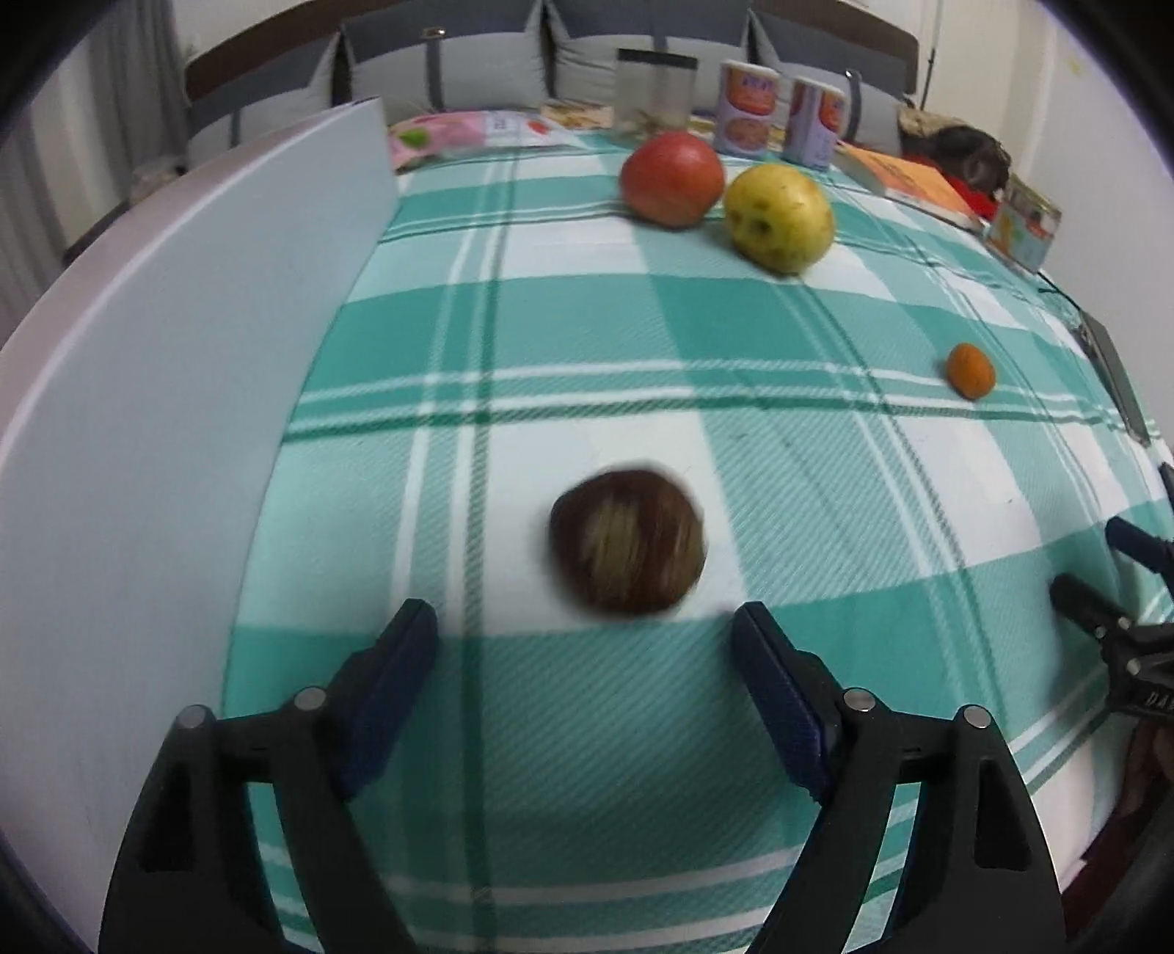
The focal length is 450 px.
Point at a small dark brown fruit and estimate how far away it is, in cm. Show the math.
Location: (625, 531)
Endpoints: (553, 553), (702, 531)
Apparent size = sqrt((702 - 553)^2 + (553 - 531)^2) = 151 px
Real size: about 3.9 cm
Depth = focal length * real size / apparent size = 450 * 3.9 / 151 = 11.6 cm
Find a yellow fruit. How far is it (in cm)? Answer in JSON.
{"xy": [780, 220], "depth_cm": 19.3}
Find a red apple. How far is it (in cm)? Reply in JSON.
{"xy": [674, 177], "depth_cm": 21.6}
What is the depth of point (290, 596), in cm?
12.3
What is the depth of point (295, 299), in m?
0.166
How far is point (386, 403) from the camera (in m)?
0.168
